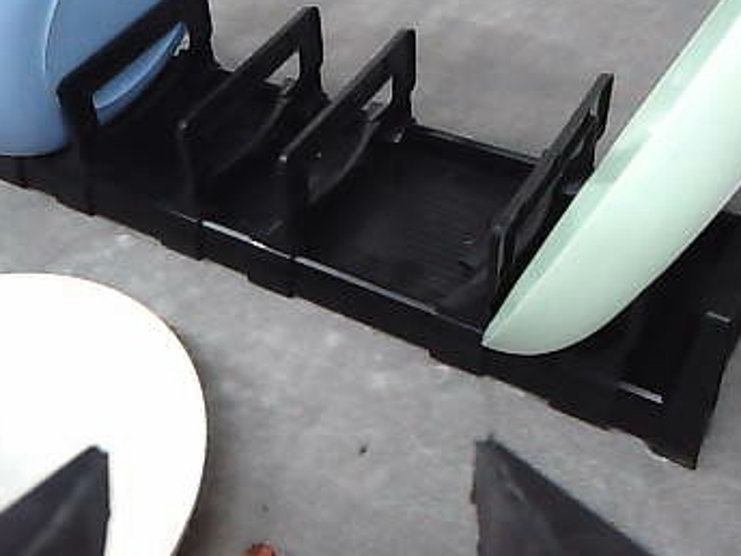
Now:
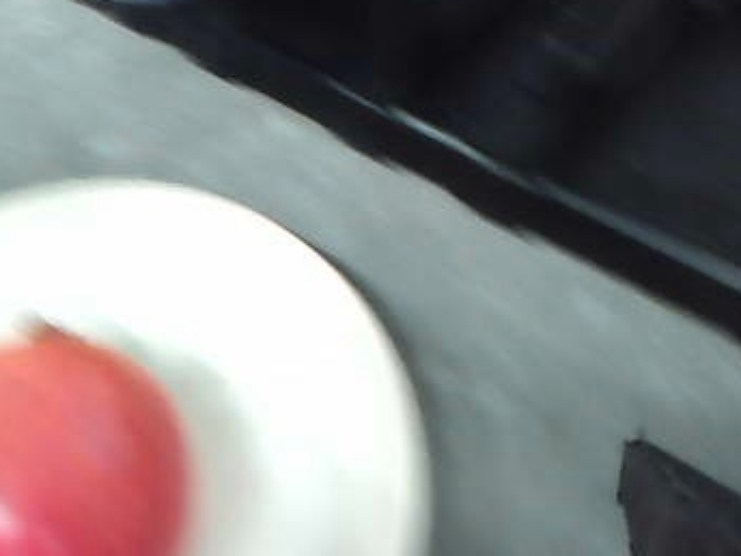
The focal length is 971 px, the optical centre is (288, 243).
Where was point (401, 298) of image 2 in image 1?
[208, 343]
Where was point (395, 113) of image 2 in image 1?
[202, 222]
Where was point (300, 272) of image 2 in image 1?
[134, 322]
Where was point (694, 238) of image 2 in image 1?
[398, 286]
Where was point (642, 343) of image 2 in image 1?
[366, 355]
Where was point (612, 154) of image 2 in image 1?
[348, 240]
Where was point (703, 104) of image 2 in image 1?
[406, 207]
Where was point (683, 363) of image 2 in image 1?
[392, 364]
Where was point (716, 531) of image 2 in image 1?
on the gripper
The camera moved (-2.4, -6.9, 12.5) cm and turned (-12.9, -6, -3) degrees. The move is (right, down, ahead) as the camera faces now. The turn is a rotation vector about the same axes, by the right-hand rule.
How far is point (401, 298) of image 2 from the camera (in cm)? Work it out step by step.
In image 1: (208, 343)
Lens distortion: small
With the camera's turn undone = (208, 343) rotated by (12.9, 6, 3) degrees = (311, 122)
Parallax in y = 122 - 298 = -176 px
Pixels from centre = 122 - 243 = -121 px
Depth = (focal length * move down - pixels from centre * move ahead) / parallax = (971 * (-6.9) - (-121) * 12.5) / (-176) = (-6699.9 - (-1512.5)) / (-176) = -5187.4 / (-176) = 29.5 cm
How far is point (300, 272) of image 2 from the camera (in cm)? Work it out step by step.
In image 1: (134, 322)
Lens distortion: small
With the camera's turn undone = (134, 322) rotated by (12.9, 6, 3) degrees = (238, 97)
Parallax in y = 97 - 272 = -175 px
Pixels from centre = 97 - 243 = -146 px
Depth = (focal length * move down - pixels from centre * move ahead) / parallax = (971 * (-6.9) - (-146) * 12.5) / (-175) = (-6699.9 - (-1825)) / (-175) = -4874.9 / (-175) = 27.9 cm
